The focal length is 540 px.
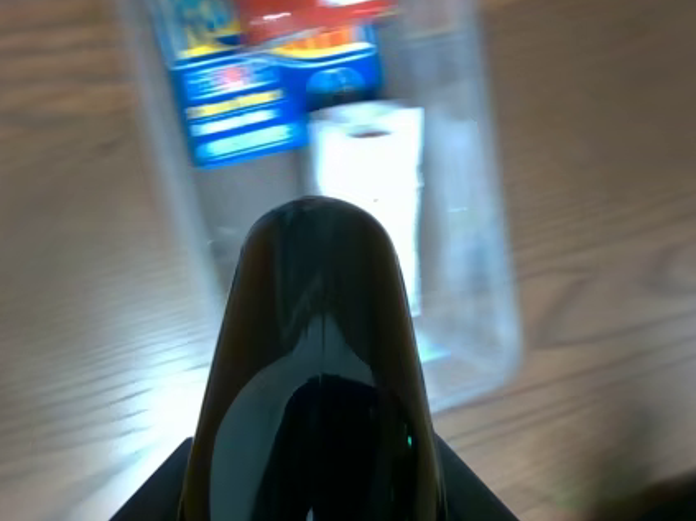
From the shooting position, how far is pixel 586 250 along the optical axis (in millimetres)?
377

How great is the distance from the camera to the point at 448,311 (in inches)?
13.88

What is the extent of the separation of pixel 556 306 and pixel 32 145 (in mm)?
338

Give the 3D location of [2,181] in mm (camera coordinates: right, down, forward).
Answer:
(-179, -41, 261)

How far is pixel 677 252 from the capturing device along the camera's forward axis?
1.314ft

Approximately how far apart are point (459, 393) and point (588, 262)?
12.5cm

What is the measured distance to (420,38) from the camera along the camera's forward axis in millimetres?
318

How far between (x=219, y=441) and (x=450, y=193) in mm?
288

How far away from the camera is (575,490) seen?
0.41m

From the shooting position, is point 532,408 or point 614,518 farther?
point 614,518

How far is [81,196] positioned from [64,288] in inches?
2.02

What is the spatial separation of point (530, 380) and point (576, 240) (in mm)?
100

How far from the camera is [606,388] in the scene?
402 millimetres

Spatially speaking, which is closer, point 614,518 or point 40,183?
point 40,183

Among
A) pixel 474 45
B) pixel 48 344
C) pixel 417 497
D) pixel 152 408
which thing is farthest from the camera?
pixel 474 45

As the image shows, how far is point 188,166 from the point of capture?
0.29 m

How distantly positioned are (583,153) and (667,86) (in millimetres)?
75

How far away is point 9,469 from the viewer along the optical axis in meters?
0.28

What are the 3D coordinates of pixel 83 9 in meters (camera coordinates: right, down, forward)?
(-0.134, -0.128, 0.260)

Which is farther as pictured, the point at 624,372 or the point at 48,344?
the point at 624,372

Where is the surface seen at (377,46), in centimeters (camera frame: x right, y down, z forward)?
(1.6, -12.2, 31.0)

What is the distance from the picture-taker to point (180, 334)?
0.990ft

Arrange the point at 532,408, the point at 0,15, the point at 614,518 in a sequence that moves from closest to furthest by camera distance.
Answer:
the point at 0,15, the point at 532,408, the point at 614,518
